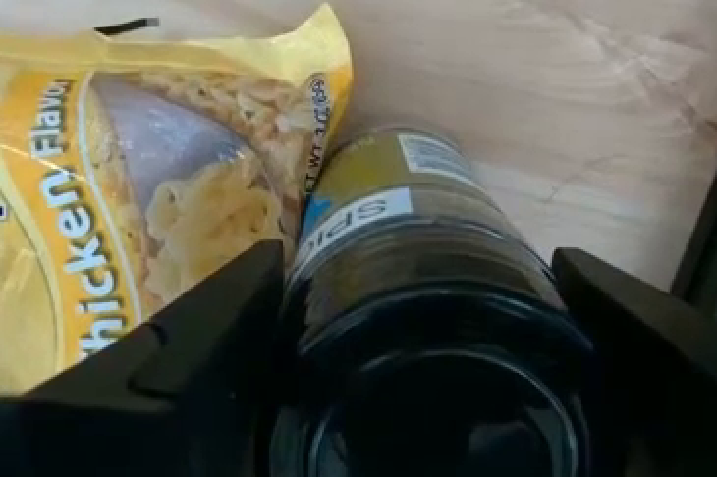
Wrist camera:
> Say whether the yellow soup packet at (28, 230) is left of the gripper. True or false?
True.
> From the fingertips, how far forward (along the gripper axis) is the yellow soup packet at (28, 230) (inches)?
0.7 inches.
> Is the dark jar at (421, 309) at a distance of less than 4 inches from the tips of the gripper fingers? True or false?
True.
